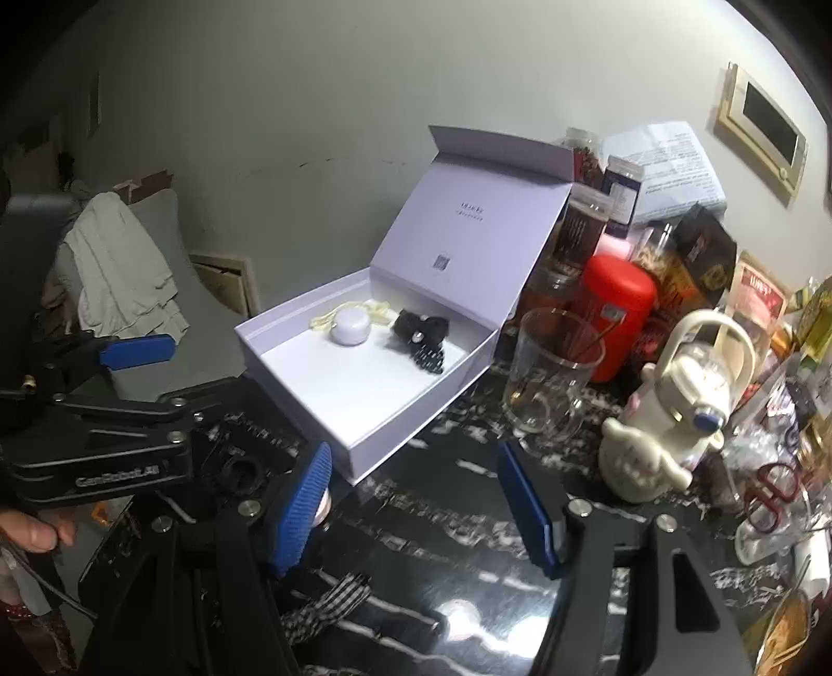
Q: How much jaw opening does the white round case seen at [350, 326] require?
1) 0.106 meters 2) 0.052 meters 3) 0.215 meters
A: 2
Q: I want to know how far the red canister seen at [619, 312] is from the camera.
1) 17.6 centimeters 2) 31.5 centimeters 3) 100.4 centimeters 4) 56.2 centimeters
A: 2
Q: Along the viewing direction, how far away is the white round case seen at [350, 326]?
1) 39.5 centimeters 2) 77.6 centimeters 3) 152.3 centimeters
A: 1
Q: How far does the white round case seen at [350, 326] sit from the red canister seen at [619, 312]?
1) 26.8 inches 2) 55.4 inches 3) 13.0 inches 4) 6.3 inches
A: 3
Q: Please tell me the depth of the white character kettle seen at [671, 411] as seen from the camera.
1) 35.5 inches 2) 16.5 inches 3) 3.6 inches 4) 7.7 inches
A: 4
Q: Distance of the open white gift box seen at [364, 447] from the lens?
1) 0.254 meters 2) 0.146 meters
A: 1
